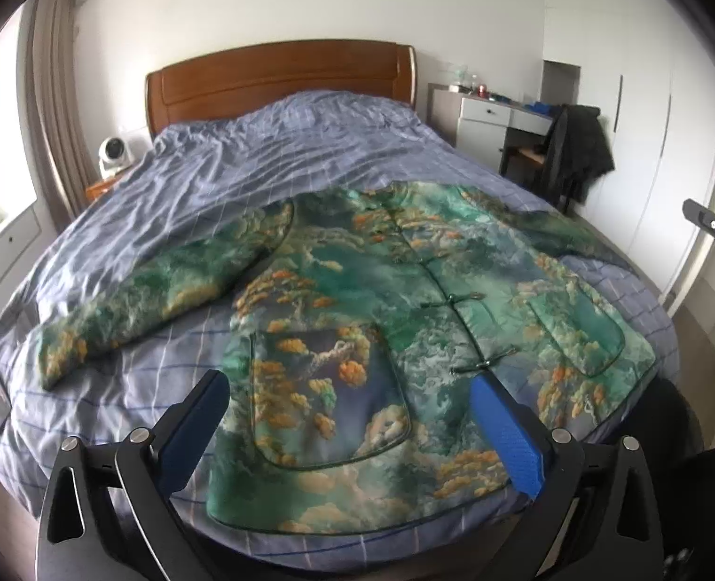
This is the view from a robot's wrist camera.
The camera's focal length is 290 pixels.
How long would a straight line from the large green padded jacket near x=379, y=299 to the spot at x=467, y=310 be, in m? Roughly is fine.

about 0.11 m

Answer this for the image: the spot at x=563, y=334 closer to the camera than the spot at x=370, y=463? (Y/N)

N

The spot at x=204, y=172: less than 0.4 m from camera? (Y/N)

N

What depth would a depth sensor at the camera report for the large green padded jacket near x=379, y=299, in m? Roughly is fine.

about 0.36 m

